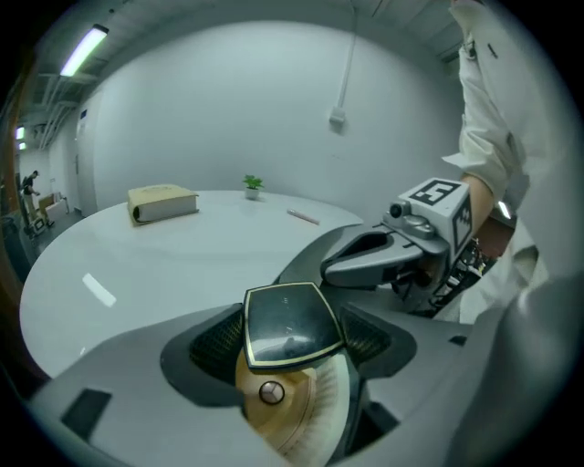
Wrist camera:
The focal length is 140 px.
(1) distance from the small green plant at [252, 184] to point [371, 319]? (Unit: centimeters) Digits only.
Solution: 56.9
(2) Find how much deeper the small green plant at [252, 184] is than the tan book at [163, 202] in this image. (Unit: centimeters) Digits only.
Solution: 29.6
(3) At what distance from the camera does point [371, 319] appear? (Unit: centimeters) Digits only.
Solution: 6.1
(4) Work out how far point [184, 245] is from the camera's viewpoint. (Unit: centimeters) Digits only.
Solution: 19.5
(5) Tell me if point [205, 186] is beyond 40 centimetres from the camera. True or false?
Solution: True.
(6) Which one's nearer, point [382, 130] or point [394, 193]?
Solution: point [382, 130]
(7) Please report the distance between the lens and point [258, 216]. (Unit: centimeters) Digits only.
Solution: 38.7
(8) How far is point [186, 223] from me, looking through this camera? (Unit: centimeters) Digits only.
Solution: 25.9
